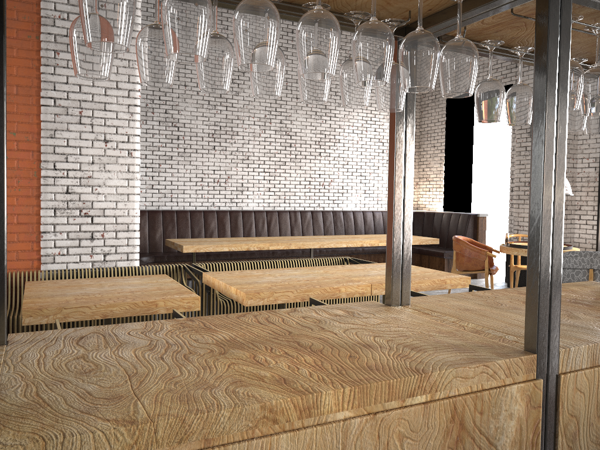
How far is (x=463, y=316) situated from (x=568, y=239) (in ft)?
22.7

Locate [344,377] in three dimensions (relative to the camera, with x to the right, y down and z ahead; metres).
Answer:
(0.09, 0.34, 1.07)

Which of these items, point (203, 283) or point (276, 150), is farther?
point (276, 150)

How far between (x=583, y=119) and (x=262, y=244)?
5292 mm

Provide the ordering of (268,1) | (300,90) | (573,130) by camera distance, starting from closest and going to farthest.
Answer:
(268,1) < (300,90) < (573,130)

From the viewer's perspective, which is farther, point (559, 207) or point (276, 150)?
point (276, 150)

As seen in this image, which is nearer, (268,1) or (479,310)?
(268,1)

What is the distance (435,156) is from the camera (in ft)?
34.2

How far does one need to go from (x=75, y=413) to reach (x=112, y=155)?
4.21 metres

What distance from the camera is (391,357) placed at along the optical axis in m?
1.21

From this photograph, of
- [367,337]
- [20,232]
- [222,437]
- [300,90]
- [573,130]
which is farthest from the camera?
[20,232]

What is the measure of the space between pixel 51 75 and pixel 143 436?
4.42 meters

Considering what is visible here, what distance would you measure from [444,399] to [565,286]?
1411mm

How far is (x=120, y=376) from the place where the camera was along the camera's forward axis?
1050 mm

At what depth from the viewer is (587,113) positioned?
1.59 metres

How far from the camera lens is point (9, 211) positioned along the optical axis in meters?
4.44

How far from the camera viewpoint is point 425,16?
63.4 inches

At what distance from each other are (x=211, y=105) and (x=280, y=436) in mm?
8322

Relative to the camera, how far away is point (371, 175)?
1034 cm

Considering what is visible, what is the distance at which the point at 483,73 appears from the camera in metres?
9.30

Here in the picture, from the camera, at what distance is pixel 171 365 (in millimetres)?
1124

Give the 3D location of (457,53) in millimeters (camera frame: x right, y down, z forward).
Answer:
(394, -401, 1296)

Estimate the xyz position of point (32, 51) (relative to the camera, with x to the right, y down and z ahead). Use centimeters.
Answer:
(-230, -140, 446)
